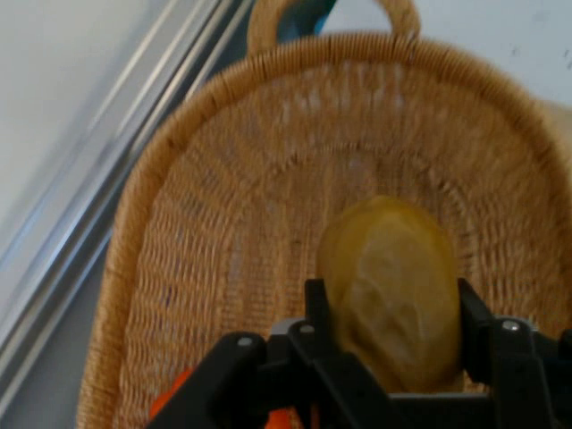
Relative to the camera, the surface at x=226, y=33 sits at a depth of 52 cm.
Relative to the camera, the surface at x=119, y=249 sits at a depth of 36 cm.
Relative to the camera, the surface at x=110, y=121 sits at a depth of 50 cm.
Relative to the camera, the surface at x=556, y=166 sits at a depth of 30 cm.
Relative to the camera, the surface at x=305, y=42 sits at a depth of 36 cm.
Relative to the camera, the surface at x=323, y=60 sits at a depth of 36 cm.
